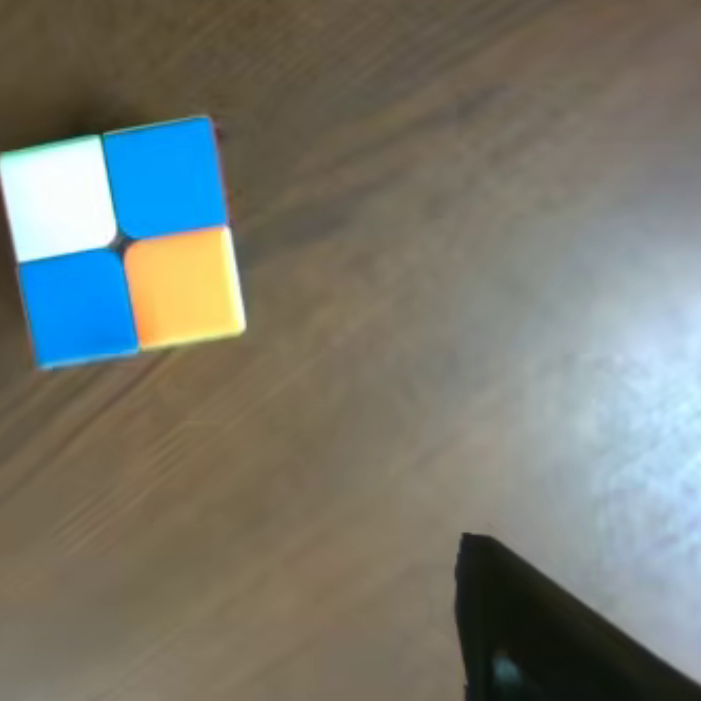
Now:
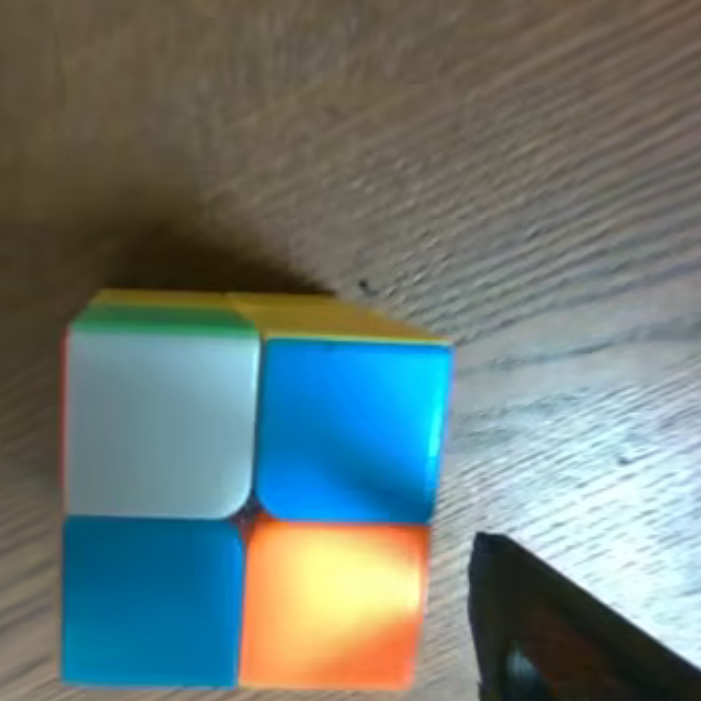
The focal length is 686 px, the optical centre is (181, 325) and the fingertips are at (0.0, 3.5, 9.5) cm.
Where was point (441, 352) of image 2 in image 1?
[202, 121]
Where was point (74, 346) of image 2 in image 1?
[1, 164]
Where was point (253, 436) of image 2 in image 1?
[110, 194]
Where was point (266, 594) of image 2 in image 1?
[141, 285]
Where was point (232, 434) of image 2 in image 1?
[98, 196]
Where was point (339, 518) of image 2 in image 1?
[172, 231]
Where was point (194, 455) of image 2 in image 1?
[80, 213]
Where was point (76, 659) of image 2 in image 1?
[43, 350]
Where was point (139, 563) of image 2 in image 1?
[65, 282]
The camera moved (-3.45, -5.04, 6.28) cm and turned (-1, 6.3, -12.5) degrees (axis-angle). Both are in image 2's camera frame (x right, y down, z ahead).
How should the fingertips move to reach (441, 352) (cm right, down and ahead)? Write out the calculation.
Same point in image 1: (202, 121)
Lens distortion: small
Corrected for the turn = (202, 121) rotated by (1, -6.3, 12.5) degrees = (172, 109)
Parallax in x = 172 - 441 = -269 px
Pixels from centre = 172 - 181 = -9 px
Depth = (focal length * move right - pixels from centre * move ahead) / parallax = (686 * (-3.45) - (-9) * 6.28) / (-269) = (-2366.7 - (-56.52)) / (-269) = -2310.18 / (-269) = 8.6 cm
Right of the camera = (x - centre x) * depth / focal length = (441 - 181) * 8.6 / 686 = 3.3 cm
Down from the camera = (y - centre y) * depth / focal length = (352 - 325) * 8.6 / 686 = 0.3 cm
From the fingertips = (right, down, depth) - fingertips = (3.3, 0.3, 8.6) - (0.0, 3.5, 9.5) = (3.3, -3.2, -0.9) cm
Between the fingers? no
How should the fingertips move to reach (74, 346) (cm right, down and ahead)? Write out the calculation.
Same point in image 1: (1, 164)
Lens distortion: small
Corrected for the turn = (1, 164) rotated by (1, -6.3, 12.5) degrees = (-40, 101)
Parallax in y = 101 - 346 = -245 px
Pixels from centre = 101 - 325 = -224 px
Depth = (focal length * move down - pixels from centre * move ahead) / parallax = (686 * (-5.04) - (-224) * 6.28) / (-245) = (-3457.44 - (-1406.72)) / (-245) = -2050.72 / (-245) = 8.4 cm
Right of the camera = (x - centre x) * depth / focal length = (74 - 181) * 8.4 / 686 = -1.3 cm
Down from the camera = (y - centre y) * depth / focal length = (346 - 325) * 8.4 / 686 = 0.3 cm
From the fingertips = (right, down, depth) - fingertips = (-1.3, 0.3, 8.4) - (0.0, 3.5, 9.5) = (-1.3, -3.2, -1.1) cm
Between the fingers? no
